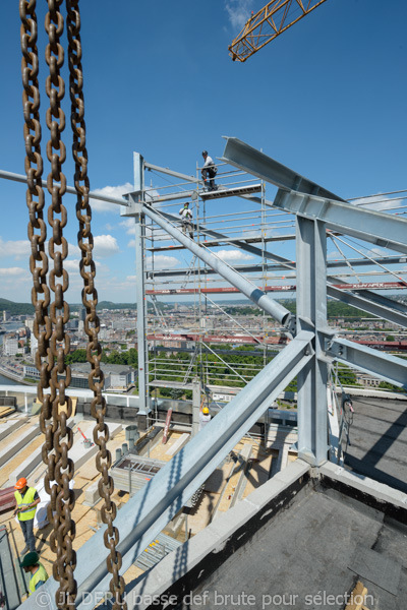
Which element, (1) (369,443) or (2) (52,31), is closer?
(2) (52,31)

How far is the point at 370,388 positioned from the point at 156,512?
35.4 feet

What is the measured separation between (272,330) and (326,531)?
7.74 meters

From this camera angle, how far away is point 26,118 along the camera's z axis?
135cm

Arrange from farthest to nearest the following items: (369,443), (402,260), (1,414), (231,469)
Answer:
(1,414)
(402,260)
(231,469)
(369,443)

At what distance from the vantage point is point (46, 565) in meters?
5.71

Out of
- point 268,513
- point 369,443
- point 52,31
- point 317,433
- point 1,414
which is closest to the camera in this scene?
point 52,31

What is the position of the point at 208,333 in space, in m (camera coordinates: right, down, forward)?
(0.19, 1.20, 12.34)

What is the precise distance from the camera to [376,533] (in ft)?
9.98

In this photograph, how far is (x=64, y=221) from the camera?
4.80 feet

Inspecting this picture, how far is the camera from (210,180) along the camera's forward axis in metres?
11.3

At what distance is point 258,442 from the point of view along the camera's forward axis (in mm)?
9859

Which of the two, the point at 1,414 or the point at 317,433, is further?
the point at 1,414

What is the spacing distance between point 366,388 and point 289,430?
3182 mm

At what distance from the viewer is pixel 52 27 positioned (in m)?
1.37

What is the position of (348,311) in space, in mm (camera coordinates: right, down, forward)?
(24848, 1133, 51125)

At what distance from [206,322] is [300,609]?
34.1ft

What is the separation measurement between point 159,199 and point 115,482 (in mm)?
9856

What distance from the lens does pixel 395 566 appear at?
107 inches

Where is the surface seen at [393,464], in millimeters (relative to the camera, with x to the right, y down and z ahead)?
(3422, 2871, 5379)

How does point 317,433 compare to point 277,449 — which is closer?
point 317,433

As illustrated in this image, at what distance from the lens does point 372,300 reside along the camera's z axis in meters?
7.57

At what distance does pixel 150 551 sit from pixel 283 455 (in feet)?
14.3
